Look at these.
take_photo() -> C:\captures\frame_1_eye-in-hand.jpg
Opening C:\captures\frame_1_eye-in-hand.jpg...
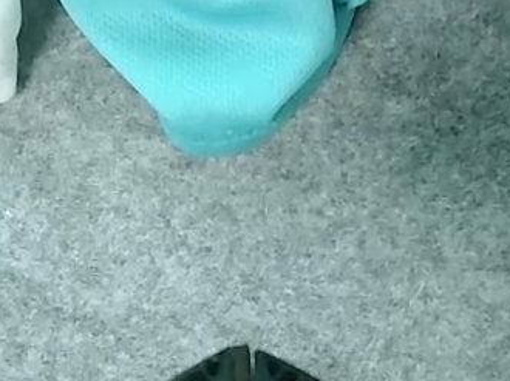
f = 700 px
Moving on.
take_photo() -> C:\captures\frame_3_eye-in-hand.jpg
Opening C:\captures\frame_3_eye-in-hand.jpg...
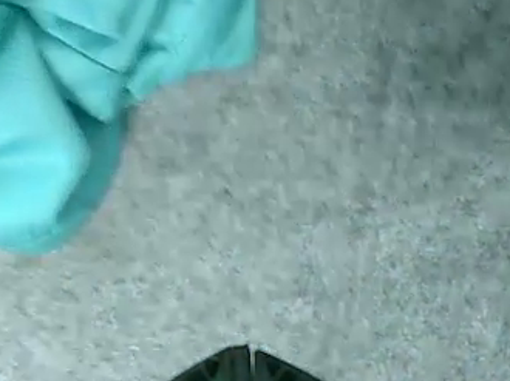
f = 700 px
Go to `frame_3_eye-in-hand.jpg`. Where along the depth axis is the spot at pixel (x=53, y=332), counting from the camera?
9.6 inches.
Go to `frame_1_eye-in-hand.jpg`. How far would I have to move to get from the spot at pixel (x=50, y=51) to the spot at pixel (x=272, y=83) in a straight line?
2.8 inches.
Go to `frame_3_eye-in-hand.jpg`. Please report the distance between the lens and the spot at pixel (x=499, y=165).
8.5 inches.
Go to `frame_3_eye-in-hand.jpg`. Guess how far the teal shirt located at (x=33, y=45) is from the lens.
7.7 inches.
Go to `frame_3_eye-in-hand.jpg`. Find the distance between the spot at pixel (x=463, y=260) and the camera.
8.7 inches.
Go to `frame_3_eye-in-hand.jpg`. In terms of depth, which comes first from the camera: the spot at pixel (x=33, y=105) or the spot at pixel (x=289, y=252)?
The spot at pixel (x=33, y=105).
